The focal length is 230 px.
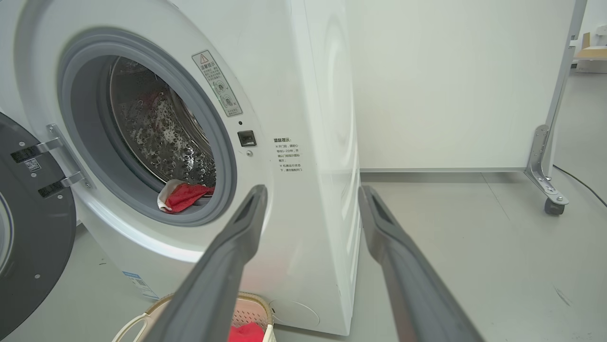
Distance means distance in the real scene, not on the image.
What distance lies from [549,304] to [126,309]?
3.097ft

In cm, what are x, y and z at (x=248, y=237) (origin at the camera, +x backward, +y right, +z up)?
(-7.7, -1.8, -2.2)

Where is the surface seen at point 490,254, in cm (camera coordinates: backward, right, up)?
(-53.8, 44.6, -19.8)

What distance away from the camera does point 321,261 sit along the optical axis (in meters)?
0.325

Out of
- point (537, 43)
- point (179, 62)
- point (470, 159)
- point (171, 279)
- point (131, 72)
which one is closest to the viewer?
point (179, 62)

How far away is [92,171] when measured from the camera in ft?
1.254

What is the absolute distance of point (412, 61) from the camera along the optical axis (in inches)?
25.10

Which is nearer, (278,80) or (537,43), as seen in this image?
(278,80)

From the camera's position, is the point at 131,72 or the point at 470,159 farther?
the point at 470,159

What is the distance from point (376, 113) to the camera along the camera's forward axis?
74.1cm

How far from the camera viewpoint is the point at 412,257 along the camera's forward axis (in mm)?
67

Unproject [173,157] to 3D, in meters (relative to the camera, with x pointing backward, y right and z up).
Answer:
(-0.485, -0.268, 0.028)

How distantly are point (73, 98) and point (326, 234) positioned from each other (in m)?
0.404

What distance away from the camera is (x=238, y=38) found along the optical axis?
0.210 metres

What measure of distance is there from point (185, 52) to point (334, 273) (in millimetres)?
330

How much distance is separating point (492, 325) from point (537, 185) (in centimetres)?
46.5

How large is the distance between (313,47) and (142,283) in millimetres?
624

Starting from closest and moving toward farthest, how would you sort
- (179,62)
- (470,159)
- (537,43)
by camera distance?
(179,62), (537,43), (470,159)

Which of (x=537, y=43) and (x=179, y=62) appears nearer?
(x=179, y=62)

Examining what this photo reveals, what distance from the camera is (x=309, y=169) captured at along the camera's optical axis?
9.99 inches

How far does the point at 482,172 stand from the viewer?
2.678 ft

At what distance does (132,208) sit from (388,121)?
702 mm

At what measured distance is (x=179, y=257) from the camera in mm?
422
